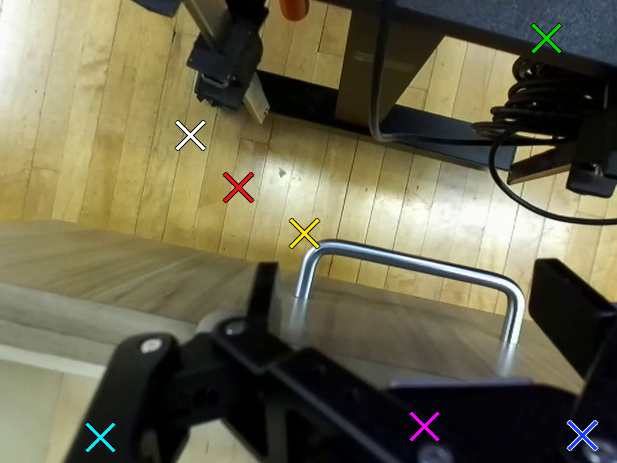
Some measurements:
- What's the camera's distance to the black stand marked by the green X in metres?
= 0.164
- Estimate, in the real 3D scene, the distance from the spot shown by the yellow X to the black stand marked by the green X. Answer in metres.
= 0.733
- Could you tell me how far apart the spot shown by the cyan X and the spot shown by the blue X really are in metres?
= 0.080
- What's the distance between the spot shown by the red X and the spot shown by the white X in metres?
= 0.125
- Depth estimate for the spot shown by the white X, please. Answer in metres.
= 0.852
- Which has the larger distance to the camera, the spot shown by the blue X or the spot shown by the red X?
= spot shown by the red X
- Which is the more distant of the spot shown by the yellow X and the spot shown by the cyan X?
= spot shown by the yellow X
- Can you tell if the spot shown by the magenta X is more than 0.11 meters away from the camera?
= no
